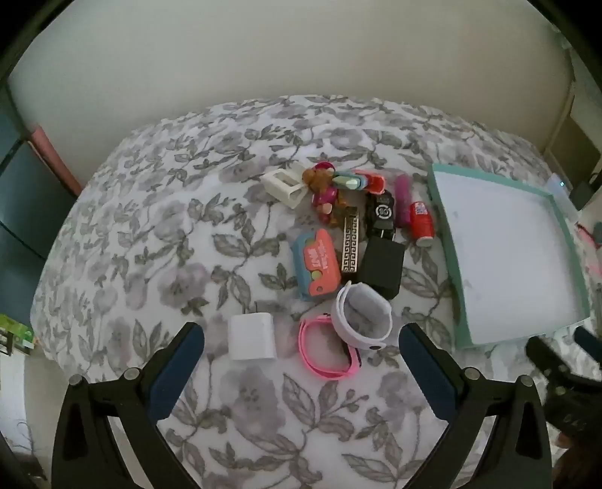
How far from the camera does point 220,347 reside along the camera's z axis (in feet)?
0.705

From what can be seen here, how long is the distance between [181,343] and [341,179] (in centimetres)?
19.9

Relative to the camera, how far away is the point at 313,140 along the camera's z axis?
32.9 centimetres

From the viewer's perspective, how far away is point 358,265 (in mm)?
239

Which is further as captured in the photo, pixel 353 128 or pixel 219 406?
pixel 353 128

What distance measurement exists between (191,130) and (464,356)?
25.25 inches

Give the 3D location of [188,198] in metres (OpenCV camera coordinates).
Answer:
(-0.172, -0.093, 0.319)

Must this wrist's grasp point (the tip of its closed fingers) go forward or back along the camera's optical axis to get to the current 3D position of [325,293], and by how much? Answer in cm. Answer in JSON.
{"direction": "forward", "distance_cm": 7.9}

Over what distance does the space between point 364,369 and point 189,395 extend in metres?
0.181

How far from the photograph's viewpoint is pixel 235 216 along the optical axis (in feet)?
0.954

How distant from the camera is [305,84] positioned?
443 millimetres

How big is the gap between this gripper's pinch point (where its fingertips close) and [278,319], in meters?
0.098

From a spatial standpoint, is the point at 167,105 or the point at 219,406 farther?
the point at 167,105

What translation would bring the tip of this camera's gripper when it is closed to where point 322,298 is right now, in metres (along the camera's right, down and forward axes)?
(0.022, 0.005, 0.097)

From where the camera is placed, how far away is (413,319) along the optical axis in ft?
0.673

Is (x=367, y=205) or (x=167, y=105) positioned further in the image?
(x=167, y=105)

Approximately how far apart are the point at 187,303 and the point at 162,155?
37.1 centimetres

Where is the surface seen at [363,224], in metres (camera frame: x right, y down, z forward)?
(0.074, -0.040, 0.262)

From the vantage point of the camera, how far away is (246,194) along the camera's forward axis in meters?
0.307

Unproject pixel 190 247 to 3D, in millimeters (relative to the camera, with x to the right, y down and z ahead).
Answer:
(-142, -15, 278)

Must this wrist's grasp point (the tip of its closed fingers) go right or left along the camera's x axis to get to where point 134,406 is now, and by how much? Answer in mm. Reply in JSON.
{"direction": "left", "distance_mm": 51}

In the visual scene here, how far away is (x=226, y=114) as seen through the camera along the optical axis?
1.472 ft

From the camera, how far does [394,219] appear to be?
258 mm

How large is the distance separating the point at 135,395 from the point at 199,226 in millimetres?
270

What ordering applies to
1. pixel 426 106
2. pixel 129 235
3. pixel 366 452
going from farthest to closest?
1. pixel 426 106
2. pixel 129 235
3. pixel 366 452

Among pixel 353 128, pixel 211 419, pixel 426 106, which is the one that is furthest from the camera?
pixel 426 106

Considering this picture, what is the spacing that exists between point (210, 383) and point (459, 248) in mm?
315
